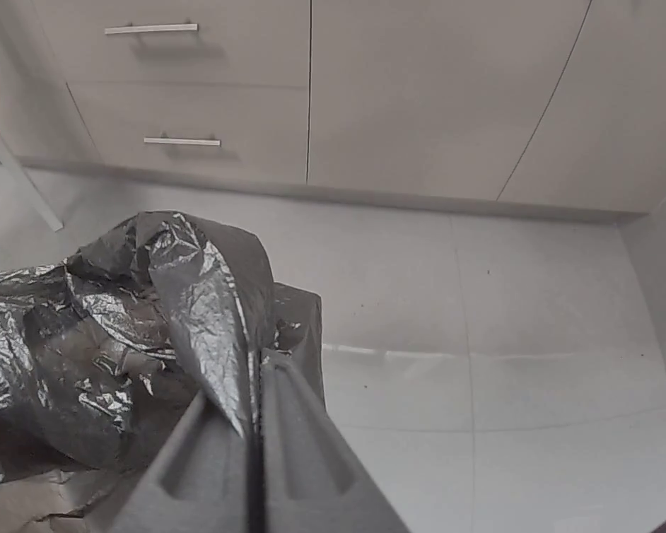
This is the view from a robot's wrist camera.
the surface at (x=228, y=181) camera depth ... 80.4 cm
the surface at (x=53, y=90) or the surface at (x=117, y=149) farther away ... The surface at (x=117, y=149)
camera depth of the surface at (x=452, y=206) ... 83.2 cm
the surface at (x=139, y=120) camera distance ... 56.4 cm
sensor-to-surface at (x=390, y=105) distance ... 52.8 cm
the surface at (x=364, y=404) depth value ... 62.4 cm
